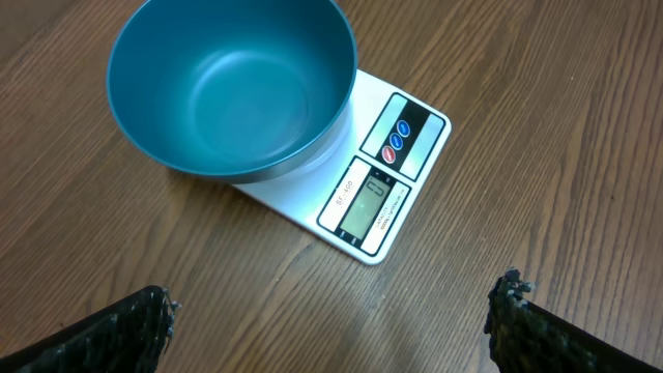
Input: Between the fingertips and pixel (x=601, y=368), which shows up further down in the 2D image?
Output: Pixel (x=601, y=368).
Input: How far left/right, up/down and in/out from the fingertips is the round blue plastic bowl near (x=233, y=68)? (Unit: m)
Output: Left: 0.086 metres / up: 0.036 metres / forward: 0.237 metres.
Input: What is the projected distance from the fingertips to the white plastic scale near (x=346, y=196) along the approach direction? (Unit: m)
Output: 0.175 metres.
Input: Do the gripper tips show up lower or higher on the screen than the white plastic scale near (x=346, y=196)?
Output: Lower.
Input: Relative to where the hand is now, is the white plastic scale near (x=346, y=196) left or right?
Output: Right.
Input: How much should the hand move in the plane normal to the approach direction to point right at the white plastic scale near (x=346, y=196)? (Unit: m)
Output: Right: 0.012 metres / down: 0.056 metres.
